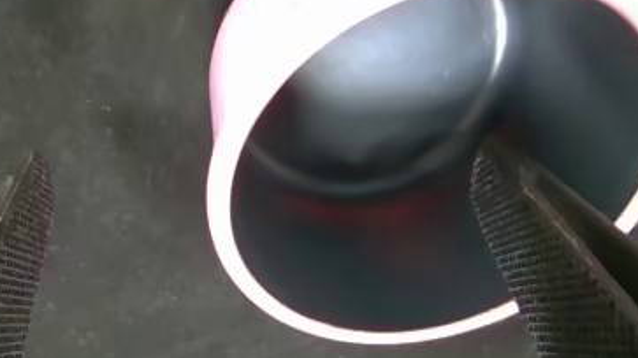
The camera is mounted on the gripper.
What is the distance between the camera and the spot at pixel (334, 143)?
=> 0.160 m from the camera.
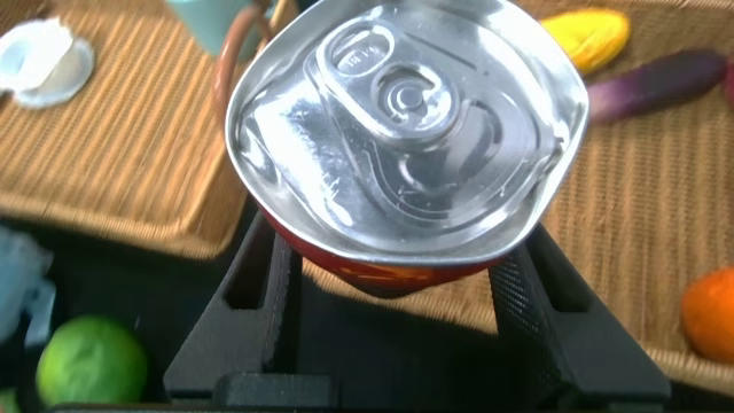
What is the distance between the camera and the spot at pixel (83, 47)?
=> 0.459 m from the camera.
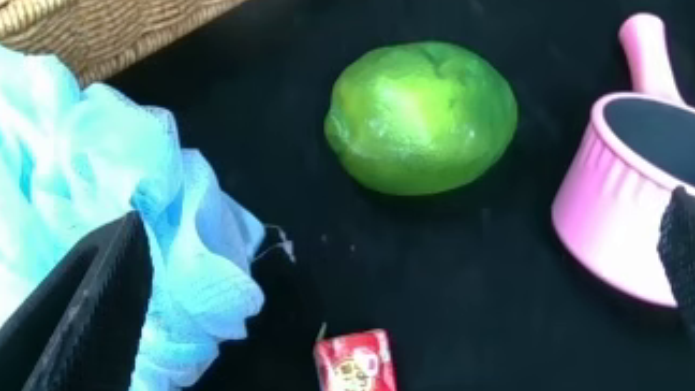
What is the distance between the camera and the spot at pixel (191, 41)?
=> 0.333 m from the camera.
